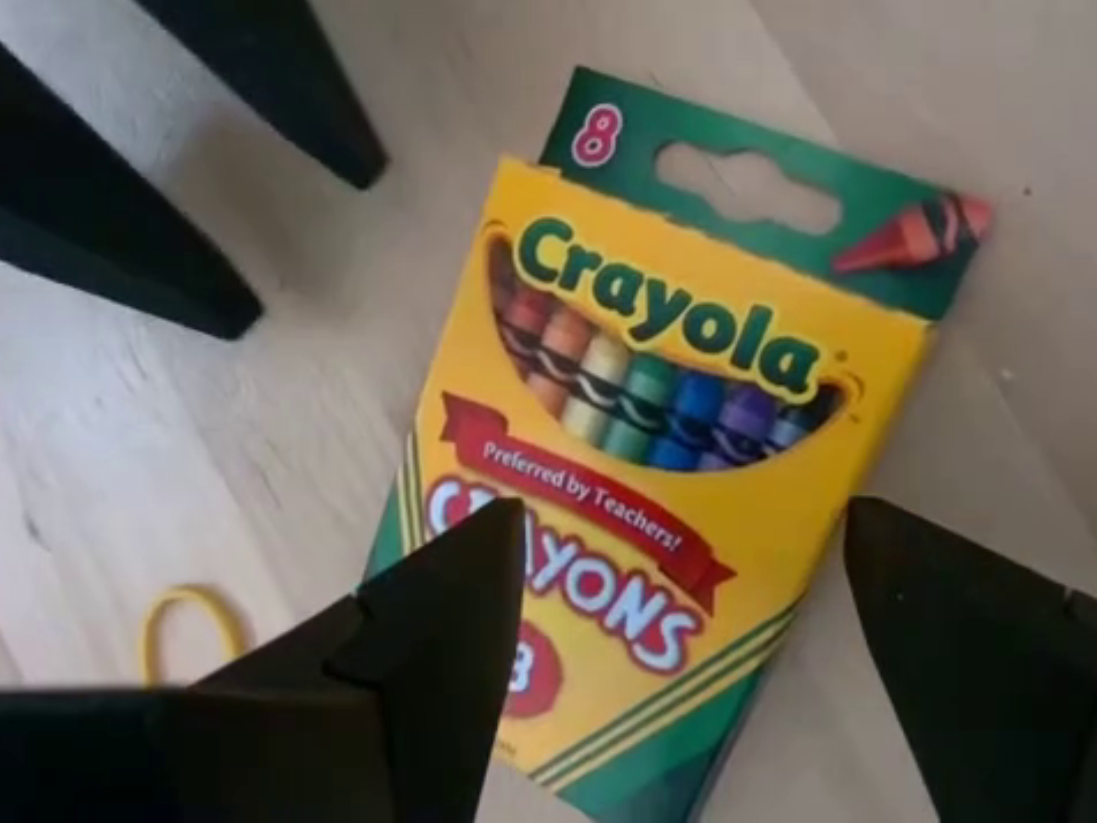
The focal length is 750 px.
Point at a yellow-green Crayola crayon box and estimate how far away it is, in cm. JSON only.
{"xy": [681, 349], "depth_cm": 11.3}
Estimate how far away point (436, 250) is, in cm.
14.0
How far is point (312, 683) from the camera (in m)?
0.06
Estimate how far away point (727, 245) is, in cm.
11.0
